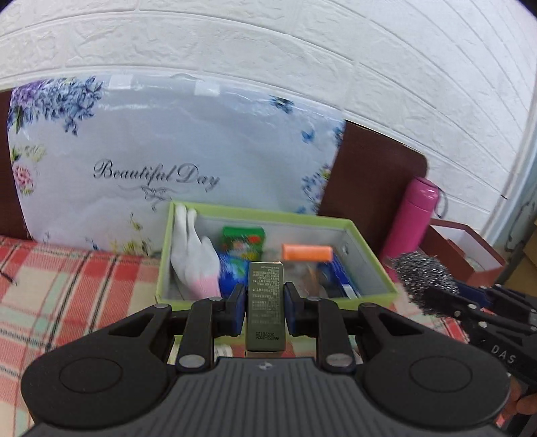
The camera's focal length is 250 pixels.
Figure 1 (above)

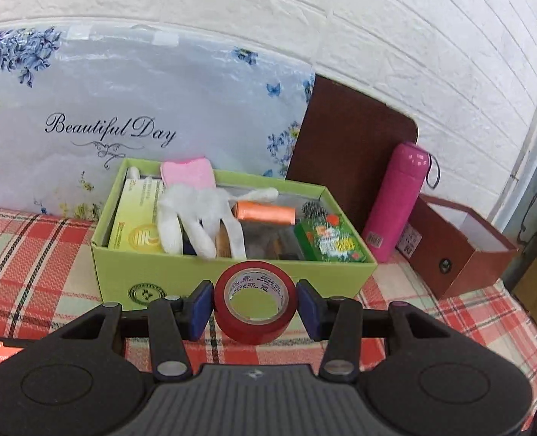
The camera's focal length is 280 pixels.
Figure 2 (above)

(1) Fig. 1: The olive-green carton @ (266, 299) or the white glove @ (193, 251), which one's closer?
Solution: the olive-green carton
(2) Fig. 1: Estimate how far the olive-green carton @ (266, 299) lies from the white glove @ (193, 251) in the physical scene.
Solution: 0.182 metres
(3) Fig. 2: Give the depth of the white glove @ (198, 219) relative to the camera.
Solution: 0.248 metres
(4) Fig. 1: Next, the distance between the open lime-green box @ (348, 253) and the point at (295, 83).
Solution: 0.269 metres
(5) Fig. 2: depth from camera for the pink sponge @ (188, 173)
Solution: 0.315 metres
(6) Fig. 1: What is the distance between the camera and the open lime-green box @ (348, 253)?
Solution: 0.387 metres
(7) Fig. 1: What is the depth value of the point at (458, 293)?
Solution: 0.166 metres
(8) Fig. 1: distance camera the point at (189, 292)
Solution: 0.263 metres
